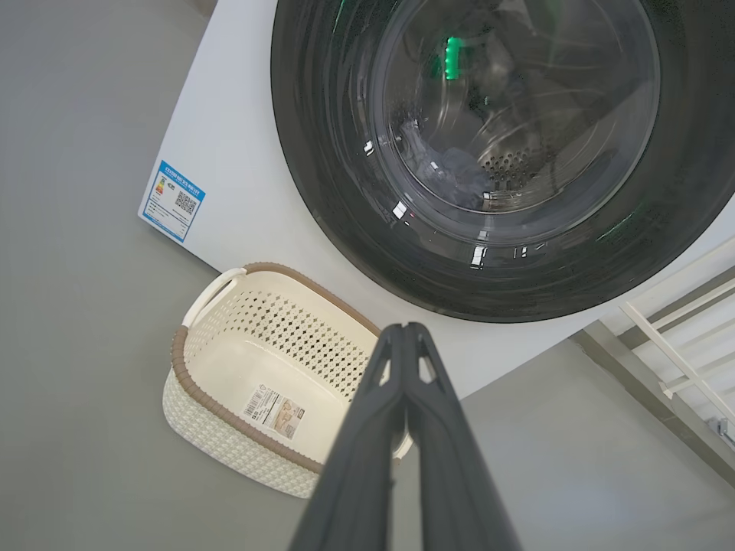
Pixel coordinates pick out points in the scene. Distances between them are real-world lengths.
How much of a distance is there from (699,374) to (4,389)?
6.791 feet

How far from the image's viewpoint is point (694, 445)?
1.42 m

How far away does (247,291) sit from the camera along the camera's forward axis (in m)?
0.52

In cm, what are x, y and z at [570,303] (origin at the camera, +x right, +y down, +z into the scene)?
(23.8, 3.4, 41.7)

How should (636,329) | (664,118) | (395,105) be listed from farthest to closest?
(636,329), (395,105), (664,118)

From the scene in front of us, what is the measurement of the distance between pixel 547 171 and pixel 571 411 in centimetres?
91.8

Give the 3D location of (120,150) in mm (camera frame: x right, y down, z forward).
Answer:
(-408, -208, 656)

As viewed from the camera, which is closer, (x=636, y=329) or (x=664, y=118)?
(x=664, y=118)

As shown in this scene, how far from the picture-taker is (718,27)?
0.827 feet

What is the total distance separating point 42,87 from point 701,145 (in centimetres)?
92.3

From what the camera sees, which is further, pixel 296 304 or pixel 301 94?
pixel 296 304

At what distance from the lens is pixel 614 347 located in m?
1.44

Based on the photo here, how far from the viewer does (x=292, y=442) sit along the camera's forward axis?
0.51 m

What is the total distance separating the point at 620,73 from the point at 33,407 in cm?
66.9

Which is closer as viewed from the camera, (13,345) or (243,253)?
(13,345)

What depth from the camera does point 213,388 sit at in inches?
19.96

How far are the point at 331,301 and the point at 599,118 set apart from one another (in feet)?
1.32

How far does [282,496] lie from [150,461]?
0.15 meters

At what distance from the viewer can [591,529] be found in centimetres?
77.7

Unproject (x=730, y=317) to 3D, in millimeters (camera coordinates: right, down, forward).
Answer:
(1428, 172, 1285)

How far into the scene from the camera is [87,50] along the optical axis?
743 mm

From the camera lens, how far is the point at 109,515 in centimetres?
38.1

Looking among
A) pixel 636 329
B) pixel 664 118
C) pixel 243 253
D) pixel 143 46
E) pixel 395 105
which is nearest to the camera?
pixel 664 118
